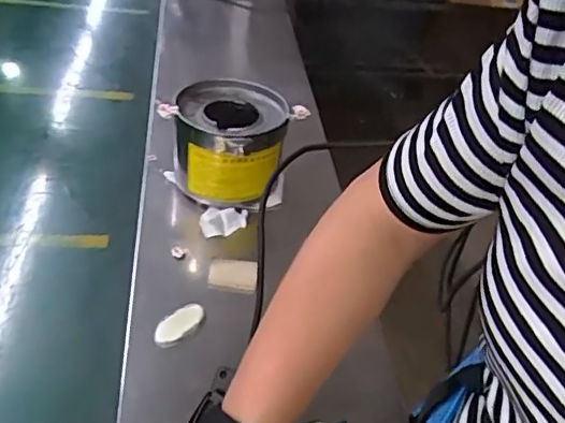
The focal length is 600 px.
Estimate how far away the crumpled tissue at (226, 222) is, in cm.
73.5
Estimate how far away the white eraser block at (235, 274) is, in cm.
67.7
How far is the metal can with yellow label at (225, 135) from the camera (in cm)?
77.2
